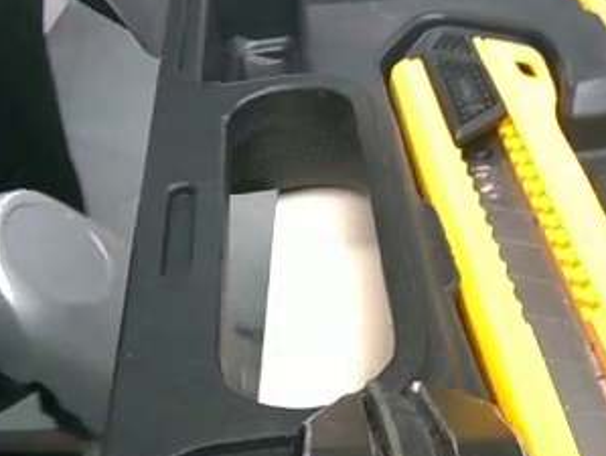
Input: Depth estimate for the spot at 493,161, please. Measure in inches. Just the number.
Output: 6.3
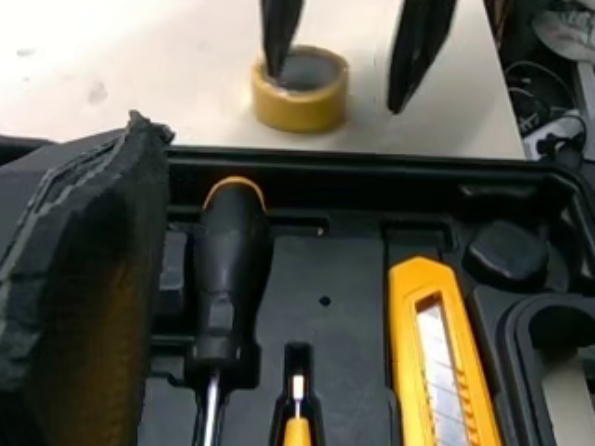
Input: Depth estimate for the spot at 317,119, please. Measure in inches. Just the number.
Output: 13.4
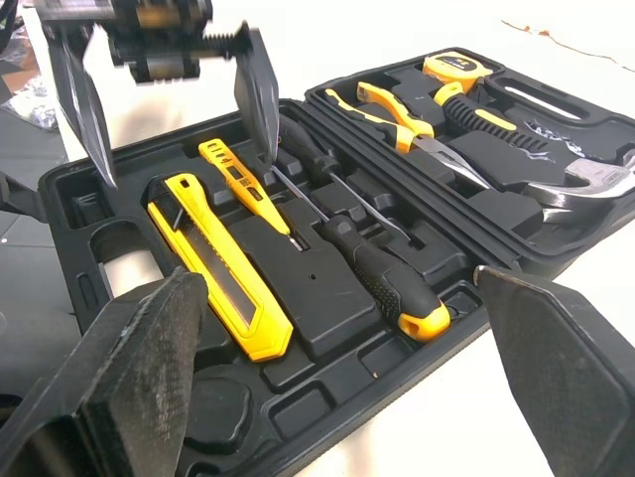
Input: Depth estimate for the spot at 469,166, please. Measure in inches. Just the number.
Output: 10.3
